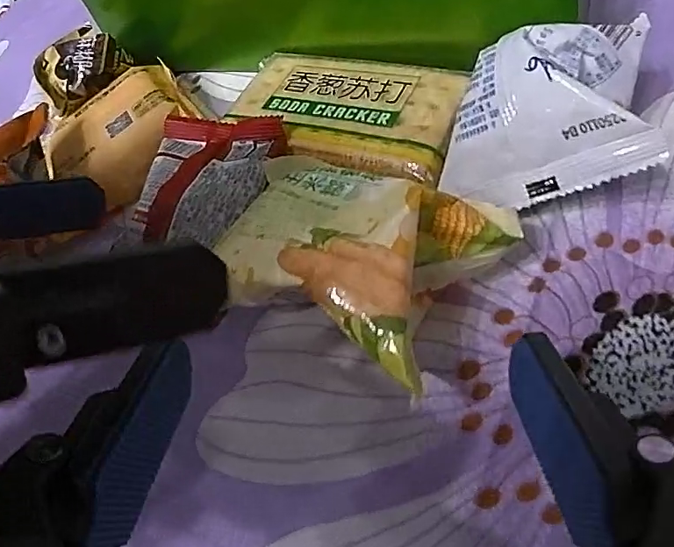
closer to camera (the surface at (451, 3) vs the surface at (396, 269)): surface at (396, 269)
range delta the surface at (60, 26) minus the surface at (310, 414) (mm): 226
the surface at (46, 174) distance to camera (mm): 208
